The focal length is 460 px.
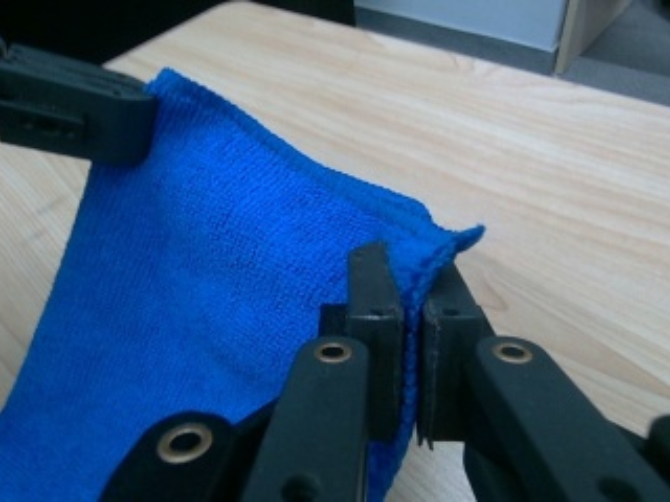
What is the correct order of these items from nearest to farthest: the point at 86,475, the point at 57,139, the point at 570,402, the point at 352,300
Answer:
the point at 570,402
the point at 352,300
the point at 57,139
the point at 86,475

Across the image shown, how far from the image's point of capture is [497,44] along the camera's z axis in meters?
1.371

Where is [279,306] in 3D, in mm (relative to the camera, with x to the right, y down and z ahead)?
(-14, 14, 113)

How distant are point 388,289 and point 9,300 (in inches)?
9.84

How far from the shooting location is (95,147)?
0.137m

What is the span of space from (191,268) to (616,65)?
5.042 ft

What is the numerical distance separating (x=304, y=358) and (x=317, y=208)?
5.5 centimetres

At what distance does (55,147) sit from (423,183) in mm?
183

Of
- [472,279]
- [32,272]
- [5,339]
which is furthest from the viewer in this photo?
[32,272]

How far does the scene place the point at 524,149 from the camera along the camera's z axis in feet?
0.872

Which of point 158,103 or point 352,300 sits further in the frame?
point 158,103

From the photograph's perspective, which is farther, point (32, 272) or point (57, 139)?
point (32, 272)

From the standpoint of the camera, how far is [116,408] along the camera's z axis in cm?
15.8

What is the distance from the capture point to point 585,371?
17.6 centimetres

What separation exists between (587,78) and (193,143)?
1.441 meters

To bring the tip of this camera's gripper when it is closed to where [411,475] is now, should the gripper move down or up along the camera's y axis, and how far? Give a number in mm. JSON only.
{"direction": "down", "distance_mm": 75}

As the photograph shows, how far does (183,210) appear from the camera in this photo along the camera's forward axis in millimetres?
143

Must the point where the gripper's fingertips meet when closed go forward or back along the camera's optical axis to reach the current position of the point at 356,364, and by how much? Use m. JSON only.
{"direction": "back", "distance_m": 0.045}

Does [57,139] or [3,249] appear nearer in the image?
[57,139]

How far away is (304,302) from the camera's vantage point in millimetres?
107

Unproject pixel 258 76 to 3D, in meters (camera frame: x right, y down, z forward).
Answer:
(-0.061, -0.141, 0.370)

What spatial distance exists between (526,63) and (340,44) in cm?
118.2

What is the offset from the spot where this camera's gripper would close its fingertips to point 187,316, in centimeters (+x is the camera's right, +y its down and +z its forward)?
(-6.2, 1.5, 3.8)

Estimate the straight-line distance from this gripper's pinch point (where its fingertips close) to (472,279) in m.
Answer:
0.113

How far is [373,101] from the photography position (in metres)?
0.322

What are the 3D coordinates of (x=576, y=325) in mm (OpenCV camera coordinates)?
(103, 32, 189)

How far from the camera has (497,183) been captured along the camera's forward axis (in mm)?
251
